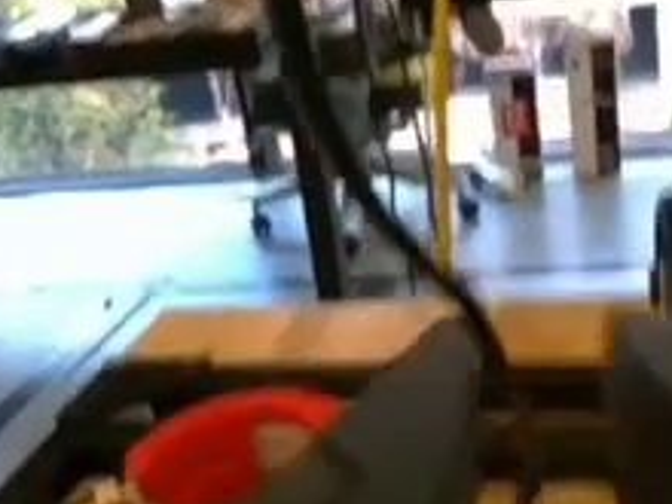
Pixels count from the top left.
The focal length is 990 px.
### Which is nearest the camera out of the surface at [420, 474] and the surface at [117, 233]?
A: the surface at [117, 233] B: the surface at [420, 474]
B: the surface at [420, 474]

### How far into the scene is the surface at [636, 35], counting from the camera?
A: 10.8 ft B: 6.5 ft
A: 10.8 ft

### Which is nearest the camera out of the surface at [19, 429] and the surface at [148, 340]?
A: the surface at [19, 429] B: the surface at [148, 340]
B: the surface at [148, 340]

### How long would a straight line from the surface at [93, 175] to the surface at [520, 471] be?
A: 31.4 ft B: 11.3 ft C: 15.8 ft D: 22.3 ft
B: 11.3 ft

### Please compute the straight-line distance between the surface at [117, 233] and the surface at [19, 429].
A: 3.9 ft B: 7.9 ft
A: 3.9 ft

